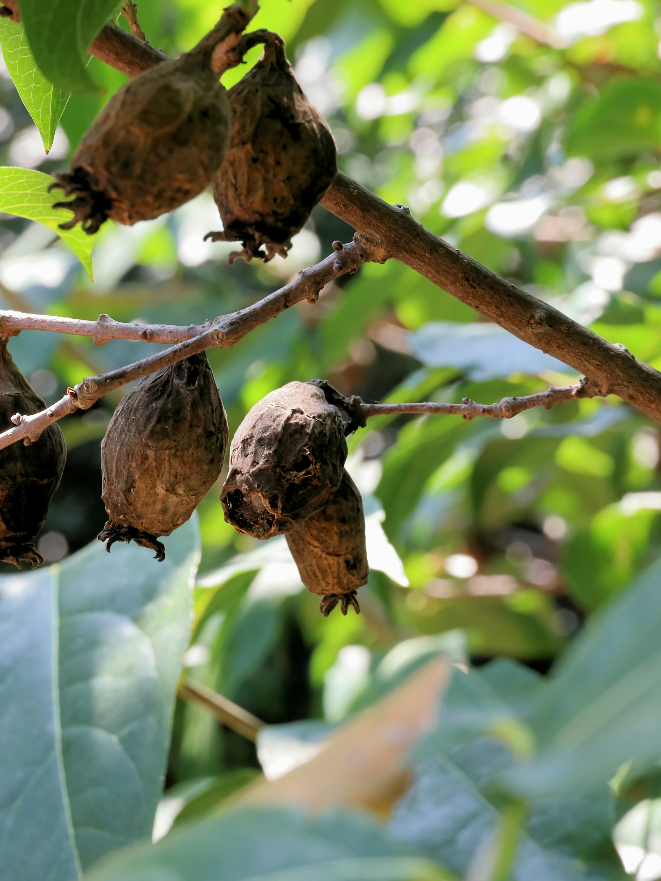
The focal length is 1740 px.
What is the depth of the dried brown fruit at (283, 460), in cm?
29.4
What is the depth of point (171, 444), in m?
0.298
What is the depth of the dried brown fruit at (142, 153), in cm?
26.6
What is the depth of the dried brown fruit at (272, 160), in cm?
28.1
